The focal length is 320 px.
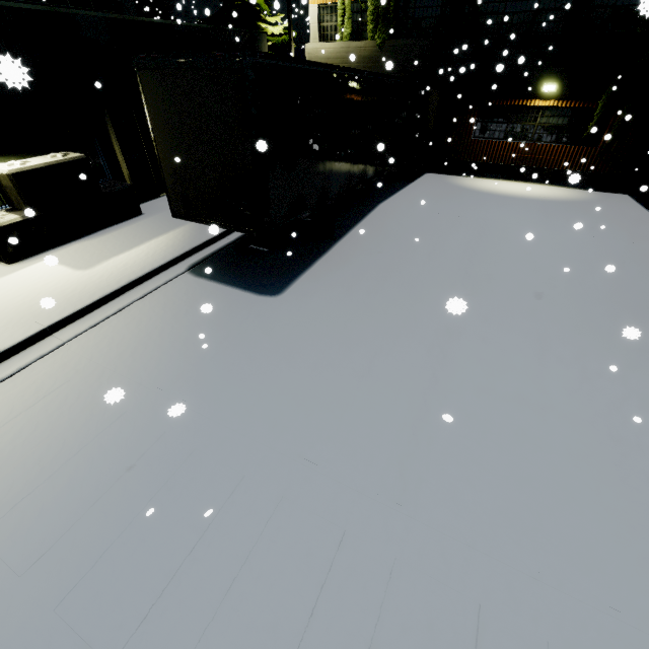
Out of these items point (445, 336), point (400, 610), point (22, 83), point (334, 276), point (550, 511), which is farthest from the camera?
point (334, 276)

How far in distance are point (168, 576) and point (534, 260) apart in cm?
989

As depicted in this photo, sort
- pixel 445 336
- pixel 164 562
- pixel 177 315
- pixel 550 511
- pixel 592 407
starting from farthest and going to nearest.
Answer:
pixel 177 315
pixel 445 336
pixel 592 407
pixel 550 511
pixel 164 562

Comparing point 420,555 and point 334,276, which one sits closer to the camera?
point 420,555

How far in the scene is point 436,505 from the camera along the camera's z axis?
3.83 m

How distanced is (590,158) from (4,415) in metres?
21.9

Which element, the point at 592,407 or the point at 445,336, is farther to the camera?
the point at 445,336

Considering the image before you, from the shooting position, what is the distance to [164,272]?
26.5 feet

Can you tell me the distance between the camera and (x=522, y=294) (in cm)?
732

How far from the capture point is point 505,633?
2.96 m

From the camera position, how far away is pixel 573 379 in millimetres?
5344

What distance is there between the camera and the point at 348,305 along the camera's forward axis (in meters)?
7.04

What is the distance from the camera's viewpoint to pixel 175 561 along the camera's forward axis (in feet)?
11.2

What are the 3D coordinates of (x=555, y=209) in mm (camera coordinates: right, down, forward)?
(8776, -4378, 12344)

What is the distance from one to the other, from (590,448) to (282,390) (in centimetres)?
439

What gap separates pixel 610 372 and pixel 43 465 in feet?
28.4

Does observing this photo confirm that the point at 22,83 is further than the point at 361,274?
No

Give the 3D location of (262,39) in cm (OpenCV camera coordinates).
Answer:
(-280, -1281, 1456)

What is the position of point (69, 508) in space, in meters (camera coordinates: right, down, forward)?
(-3.02, 2.18, 3.84)

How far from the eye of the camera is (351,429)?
4.64 metres

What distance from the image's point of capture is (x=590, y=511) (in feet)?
12.3

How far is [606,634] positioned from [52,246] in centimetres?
1245

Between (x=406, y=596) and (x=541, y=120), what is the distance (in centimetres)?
1954
